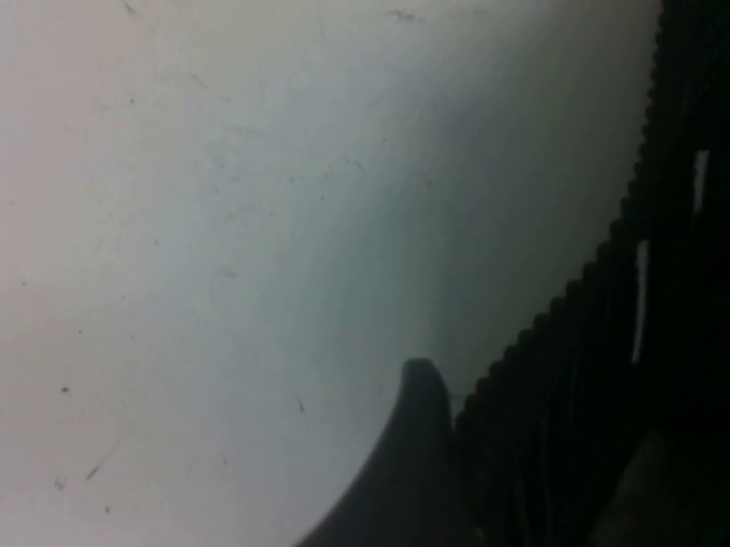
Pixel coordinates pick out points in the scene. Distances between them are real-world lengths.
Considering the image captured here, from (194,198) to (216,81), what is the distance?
3.4 cm

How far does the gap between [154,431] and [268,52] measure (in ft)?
0.392

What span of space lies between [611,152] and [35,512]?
20.8 cm

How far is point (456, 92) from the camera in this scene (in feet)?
0.643

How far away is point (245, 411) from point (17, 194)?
0.093 meters

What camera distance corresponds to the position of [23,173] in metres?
0.202

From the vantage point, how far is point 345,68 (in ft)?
0.641

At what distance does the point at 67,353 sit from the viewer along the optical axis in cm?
21.1

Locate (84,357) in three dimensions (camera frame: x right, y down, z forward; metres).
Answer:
(-0.083, 0.023, 0.211)

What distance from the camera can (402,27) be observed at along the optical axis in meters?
0.193

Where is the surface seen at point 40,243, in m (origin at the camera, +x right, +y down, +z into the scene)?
(-0.093, -0.011, 0.205)

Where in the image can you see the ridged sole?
(570, 376)

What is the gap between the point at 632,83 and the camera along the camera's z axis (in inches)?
7.61

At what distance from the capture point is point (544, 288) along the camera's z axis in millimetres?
204

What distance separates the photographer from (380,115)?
0.648 feet
